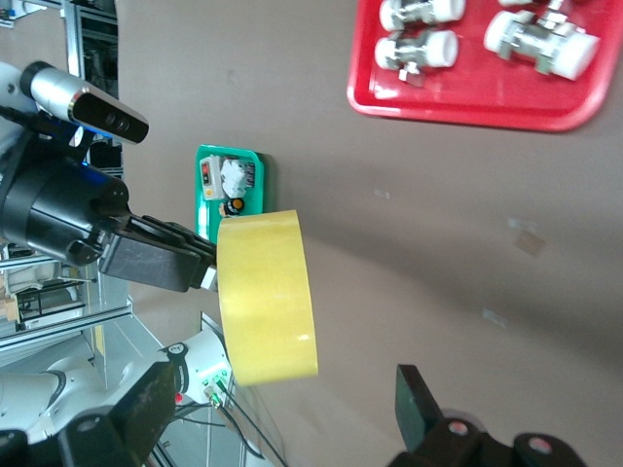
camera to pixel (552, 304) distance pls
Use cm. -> The depth is 45.3 centimetres.
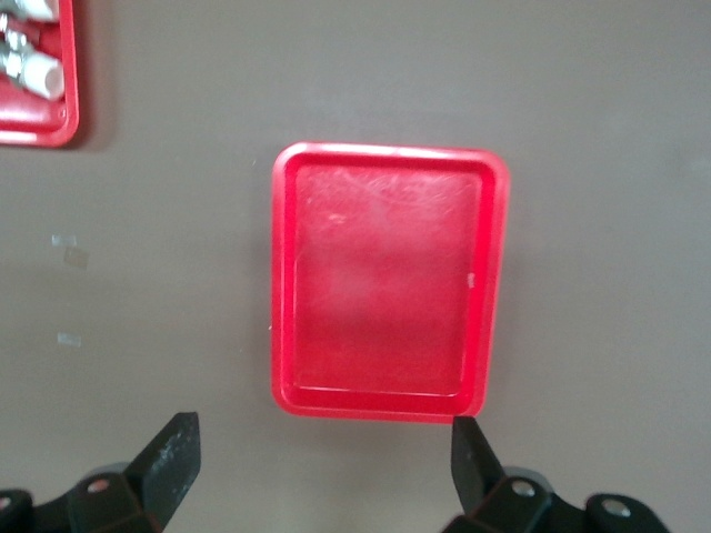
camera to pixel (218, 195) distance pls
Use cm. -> The depth is 51.9 centimetres.
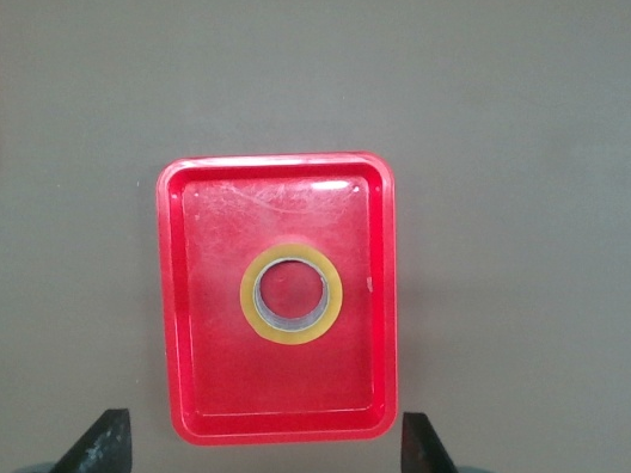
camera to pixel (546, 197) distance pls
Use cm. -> The depth is 56.0 centimetres.
